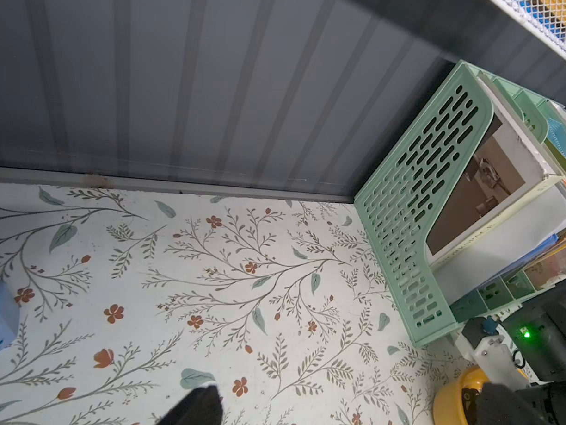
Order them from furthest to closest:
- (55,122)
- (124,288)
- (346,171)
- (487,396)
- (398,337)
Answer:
(346,171) > (398,337) > (55,122) > (124,288) > (487,396)

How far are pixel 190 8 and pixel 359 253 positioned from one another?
358 millimetres

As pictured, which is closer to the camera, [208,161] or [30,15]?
[30,15]

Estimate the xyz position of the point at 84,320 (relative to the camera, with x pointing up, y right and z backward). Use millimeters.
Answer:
(-95, -178, -328)

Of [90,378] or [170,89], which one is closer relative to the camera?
[90,378]

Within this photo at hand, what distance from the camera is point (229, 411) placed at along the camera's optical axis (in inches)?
12.46

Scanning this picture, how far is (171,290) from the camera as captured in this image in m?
0.367

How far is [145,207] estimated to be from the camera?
41.4cm

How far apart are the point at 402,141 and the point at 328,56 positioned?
0.166 meters

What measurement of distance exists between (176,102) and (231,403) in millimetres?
304

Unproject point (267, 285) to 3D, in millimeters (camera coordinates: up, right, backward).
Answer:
(-88, -15, -406)

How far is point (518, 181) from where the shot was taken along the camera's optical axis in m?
0.289

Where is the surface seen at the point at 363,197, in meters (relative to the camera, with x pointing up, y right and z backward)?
(0.024, 0.143, -0.527)

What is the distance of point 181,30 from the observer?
318mm

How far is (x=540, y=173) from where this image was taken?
27.1 centimetres

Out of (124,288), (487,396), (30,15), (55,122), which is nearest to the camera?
(487,396)

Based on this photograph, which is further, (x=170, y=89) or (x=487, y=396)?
(x=170, y=89)

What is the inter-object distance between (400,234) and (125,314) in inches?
13.90

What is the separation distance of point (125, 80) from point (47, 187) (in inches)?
5.52

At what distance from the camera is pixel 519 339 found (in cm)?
27.6

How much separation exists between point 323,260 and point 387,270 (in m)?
0.108

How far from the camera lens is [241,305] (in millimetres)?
381

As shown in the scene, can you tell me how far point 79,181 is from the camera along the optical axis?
40.6 cm
